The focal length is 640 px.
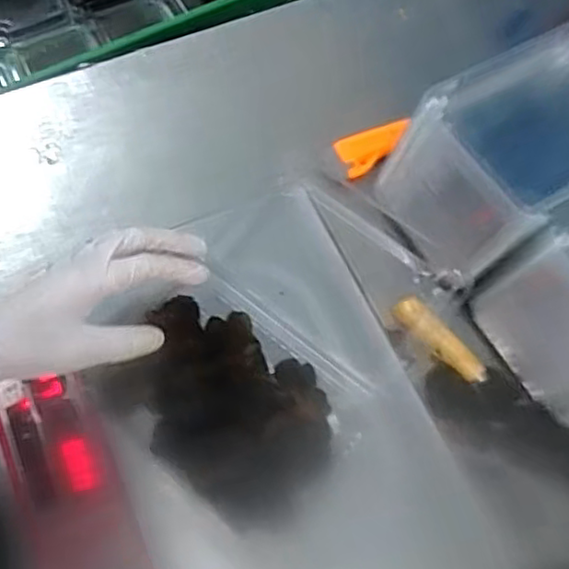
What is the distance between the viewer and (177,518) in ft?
1.50

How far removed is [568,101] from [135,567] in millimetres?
499

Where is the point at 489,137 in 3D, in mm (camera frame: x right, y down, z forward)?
(158, -123, 569)

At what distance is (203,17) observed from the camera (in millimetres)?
731

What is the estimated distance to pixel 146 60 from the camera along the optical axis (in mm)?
671

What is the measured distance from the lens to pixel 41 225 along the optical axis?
1.990ft

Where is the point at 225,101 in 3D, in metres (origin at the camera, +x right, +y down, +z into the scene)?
(-0.066, -0.195, 0.672)

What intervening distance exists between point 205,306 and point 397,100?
1.121ft

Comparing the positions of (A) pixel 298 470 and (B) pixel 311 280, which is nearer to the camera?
(A) pixel 298 470

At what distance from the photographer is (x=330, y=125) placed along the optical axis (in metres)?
0.67

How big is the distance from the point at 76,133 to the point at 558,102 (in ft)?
1.43

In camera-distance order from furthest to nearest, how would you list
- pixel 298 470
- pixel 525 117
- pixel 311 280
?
pixel 525 117 > pixel 311 280 > pixel 298 470

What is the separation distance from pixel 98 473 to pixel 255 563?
0.13 metres

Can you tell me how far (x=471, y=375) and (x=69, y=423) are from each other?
0.35 meters

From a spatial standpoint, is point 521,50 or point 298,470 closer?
point 298,470

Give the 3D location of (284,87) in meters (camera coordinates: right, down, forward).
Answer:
(-0.004, -0.211, 0.684)

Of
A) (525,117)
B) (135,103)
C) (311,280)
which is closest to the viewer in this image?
(311,280)

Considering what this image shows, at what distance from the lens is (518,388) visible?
64.2cm

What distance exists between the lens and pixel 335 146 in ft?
2.18

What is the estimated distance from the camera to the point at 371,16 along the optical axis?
0.72 m

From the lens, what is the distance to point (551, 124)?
1.909ft

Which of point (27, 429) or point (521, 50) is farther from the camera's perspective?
point (521, 50)

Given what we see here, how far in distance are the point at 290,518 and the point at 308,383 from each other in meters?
0.09
